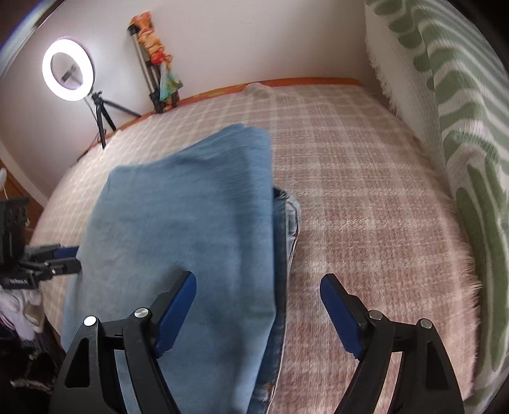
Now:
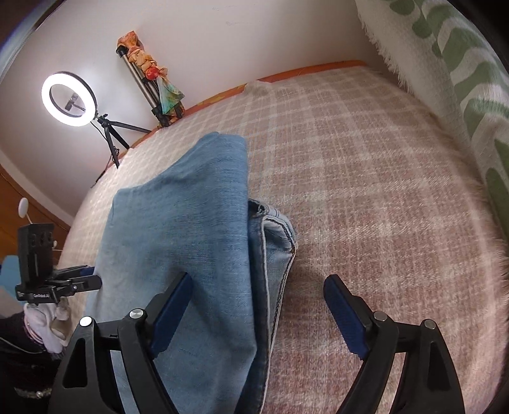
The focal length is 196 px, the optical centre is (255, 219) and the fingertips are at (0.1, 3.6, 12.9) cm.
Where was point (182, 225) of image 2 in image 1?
[202, 202]
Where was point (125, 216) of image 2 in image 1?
[125, 193]
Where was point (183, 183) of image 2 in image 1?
[204, 164]
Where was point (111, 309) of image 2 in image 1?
[104, 287]
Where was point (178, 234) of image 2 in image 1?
[198, 209]
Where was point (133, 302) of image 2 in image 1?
[133, 277]
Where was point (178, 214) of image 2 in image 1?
[198, 191]
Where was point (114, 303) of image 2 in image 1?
[107, 280]
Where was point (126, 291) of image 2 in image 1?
[124, 267]
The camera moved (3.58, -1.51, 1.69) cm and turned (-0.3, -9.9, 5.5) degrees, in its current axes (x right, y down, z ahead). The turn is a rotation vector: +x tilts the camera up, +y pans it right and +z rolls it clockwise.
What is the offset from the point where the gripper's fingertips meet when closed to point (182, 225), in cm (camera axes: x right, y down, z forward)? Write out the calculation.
Same point in image 1: (202, 202)
Lens distortion: small
Corrected for the turn = (202, 202) rotated by (0.3, 9.9, -5.5) degrees = (236, 205)
Parallax in x = 236 − 182 = 54 px
Pixels from centre = 236 − 255 = -19 px
Depth = (focal length × move right − pixels from centre × move ahead) / parallax = (196 × 3.58 − (-19) × 1.69) / 54 = (701.68 − (-32.11)) / 54 = 733.79 / 54 = 13.6 cm
Right of the camera ≈ -5.4 cm
Down from the camera ≈ 0.4 cm
From the fingertips = (right, down, depth) − fingertips = (-5.4, 0.4, 13.6) − (0.1, 3.6, 12.9) = (-5.5, -3.2, 0.7) cm
Would closing now pinch that exact spot? no
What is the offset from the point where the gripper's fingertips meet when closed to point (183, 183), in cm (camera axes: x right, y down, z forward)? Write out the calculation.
Same point in image 1: (204, 164)
Lens distortion: small
Corrected for the turn = (204, 164) rotated by (0.3, 9.9, -5.5) degrees = (234, 168)
Parallax in x = 234 − 183 = 51 px
Pixels from centre = 234 − 255 = -21 px
Depth = (focal length × move right − pixels from centre × move ahead) / parallax = (196 × 3.58 − (-21) × 1.69) / 51 = (701.68 − (-35.49)) / 51 = 737.17 / 51 = 14.5 cm
Right of the camera ≈ -5.7 cm
Down from the camera ≈ -2.9 cm
From the fingertips = (right, down, depth) − fingertips = (-5.7, -2.9, 14.5) − (0.1, 3.6, 12.9) = (-5.8, -6.5, 1.6) cm
Would closing now pinch that exact spot? no
